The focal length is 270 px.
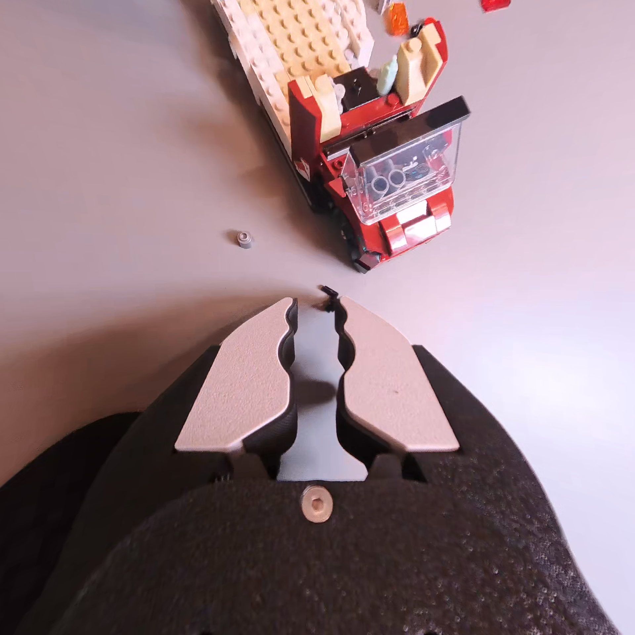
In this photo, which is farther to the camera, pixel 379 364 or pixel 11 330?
pixel 11 330

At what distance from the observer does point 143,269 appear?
5.80 inches

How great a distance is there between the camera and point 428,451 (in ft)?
0.205

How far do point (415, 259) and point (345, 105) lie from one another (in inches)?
3.39

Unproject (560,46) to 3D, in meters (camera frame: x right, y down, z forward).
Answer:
(0.157, -0.175, 0.172)

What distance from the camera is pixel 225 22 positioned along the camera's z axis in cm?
13.8

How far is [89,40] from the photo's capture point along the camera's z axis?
14.9 cm

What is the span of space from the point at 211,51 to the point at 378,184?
138 millimetres

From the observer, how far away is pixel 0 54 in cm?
14.5

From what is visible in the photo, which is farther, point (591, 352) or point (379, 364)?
point (591, 352)

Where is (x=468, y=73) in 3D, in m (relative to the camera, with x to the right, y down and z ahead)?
(0.095, -0.152, 0.167)

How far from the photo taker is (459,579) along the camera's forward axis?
0.134ft

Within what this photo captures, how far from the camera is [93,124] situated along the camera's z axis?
148 millimetres

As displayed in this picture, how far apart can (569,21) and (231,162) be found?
23.7 centimetres

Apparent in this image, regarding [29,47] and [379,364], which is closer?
[379,364]

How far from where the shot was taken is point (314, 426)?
0.152 metres

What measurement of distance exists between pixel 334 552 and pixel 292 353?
7.8 centimetres
